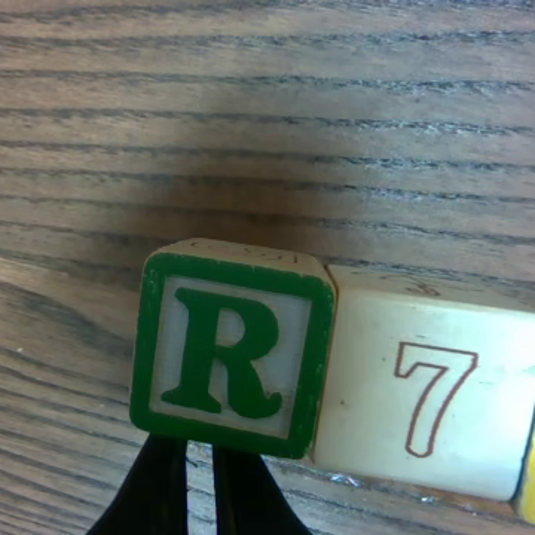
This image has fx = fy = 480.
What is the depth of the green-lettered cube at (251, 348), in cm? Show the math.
True size ~ 2.9 cm
Edges: (139, 332), (326, 359)
Apparent size = sqrt((326 - 139)**2 + (359 - 332)**2) = 189 px
Depth = focal length * true size / apparent size = 480 * 2.9 / 189 = 7.4 cm
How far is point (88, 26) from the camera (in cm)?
10.3
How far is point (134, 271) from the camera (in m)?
0.108
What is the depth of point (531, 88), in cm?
9.2
